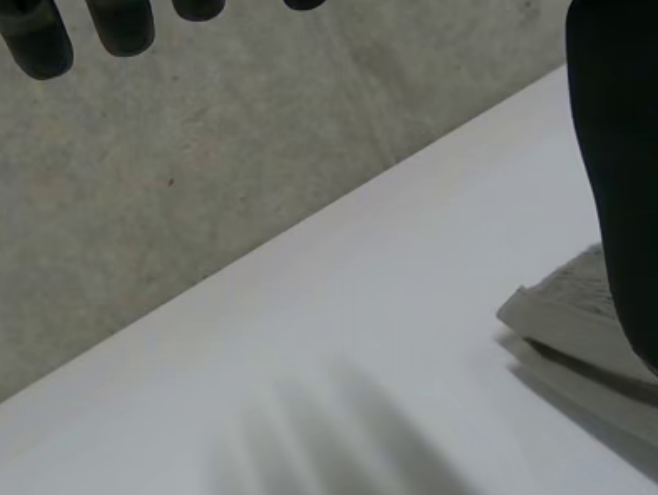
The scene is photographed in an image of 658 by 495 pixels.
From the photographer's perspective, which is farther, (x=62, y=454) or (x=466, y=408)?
(x=62, y=454)

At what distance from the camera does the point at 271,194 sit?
667 millimetres

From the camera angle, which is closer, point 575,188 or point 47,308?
point 575,188

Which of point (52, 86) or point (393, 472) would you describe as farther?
point (52, 86)

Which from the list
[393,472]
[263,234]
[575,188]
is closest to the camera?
[393,472]

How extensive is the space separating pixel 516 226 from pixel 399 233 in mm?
109

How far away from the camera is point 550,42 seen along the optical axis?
2.367ft

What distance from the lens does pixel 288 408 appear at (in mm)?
361

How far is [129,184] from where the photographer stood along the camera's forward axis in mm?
625

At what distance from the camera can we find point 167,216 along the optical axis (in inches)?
25.25

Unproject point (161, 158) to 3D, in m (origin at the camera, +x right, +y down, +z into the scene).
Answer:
(-0.161, -0.086, 0.629)

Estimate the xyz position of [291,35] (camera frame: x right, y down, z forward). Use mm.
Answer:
(-37, -206, 640)

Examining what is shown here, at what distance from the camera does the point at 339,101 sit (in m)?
0.668

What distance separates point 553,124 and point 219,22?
1.048 ft

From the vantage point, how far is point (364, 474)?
0.924ft

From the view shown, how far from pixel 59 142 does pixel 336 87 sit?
270 millimetres

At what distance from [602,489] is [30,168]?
21.59 inches

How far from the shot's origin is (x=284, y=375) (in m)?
0.396

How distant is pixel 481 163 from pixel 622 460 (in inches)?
14.78

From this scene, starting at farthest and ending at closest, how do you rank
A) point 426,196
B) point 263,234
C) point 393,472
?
point 263,234
point 426,196
point 393,472

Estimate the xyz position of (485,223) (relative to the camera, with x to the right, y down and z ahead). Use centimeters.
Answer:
(10.8, -1.7, 45.3)

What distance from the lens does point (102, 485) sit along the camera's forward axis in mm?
384

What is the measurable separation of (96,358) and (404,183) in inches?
12.97
